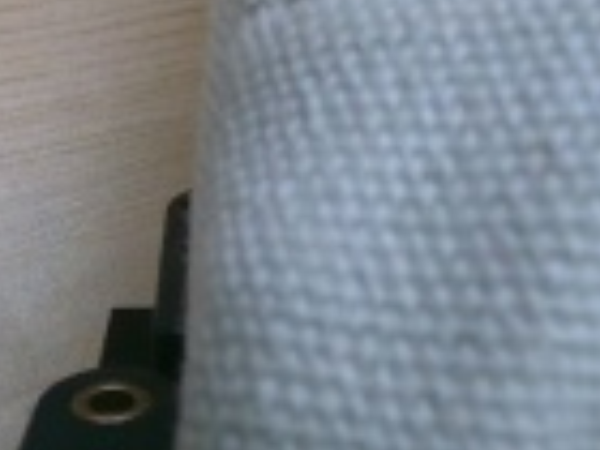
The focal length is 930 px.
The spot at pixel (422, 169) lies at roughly 62 millimetres from the camera.
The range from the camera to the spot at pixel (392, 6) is 65 millimetres.
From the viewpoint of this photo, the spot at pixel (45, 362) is 131 millimetres away.
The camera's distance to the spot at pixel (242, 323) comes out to 62 millimetres.
